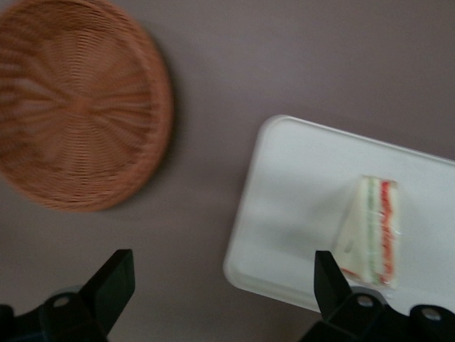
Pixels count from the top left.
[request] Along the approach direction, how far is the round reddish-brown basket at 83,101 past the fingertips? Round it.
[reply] 30 cm
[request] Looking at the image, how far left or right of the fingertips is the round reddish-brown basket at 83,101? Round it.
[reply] 23 cm to the left
